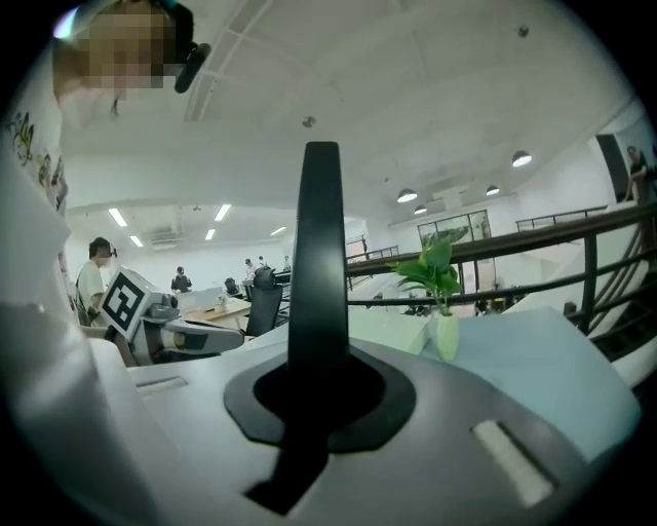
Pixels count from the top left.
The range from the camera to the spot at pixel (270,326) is 3.4 feet.
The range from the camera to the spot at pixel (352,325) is 1.7 feet.
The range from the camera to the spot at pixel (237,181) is 6.0 feet.
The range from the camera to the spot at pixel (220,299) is 4.4 feet.
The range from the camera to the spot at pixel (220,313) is 4.0 feet.
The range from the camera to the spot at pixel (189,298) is 4.8 feet.
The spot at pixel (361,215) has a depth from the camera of 14.5 feet.
